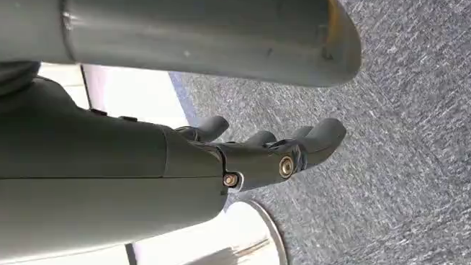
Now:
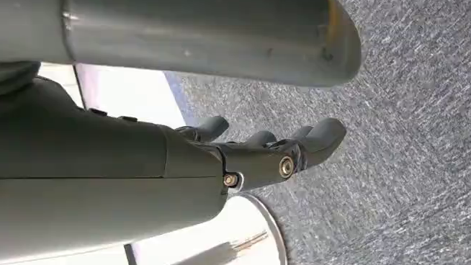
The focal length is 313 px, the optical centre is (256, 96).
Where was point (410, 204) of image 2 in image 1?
[414, 215]
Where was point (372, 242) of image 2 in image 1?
[374, 253]
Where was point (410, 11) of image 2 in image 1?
[417, 21]
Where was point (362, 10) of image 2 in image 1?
[368, 19]
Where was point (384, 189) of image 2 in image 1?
[387, 199]
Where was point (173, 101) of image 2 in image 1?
[178, 104]
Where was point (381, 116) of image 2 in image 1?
[385, 126]
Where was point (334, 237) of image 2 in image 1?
[336, 246]
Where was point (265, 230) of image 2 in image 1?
[266, 237]
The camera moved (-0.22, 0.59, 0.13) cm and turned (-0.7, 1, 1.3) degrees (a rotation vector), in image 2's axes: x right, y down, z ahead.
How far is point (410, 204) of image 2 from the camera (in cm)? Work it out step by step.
Match in image 1: (414, 215)
Lens distortion: small
With the camera's turn undone = (414, 215) rotated by (0.7, -1, -1.3) degrees = (409, 206)
Disparity in y = 206 - 204 = 2 px, too small to triangulate
Estimated depth: about 56.7 cm
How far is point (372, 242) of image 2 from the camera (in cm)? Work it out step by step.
Match in image 1: (374, 253)
Lens distortion: small
With the camera's turn undone = (374, 253) rotated by (0.7, -1, -1.3) degrees = (371, 245)
Disparity in y = 245 - 242 = 3 px, too small to triangulate
Estimated depth: about 64.4 cm
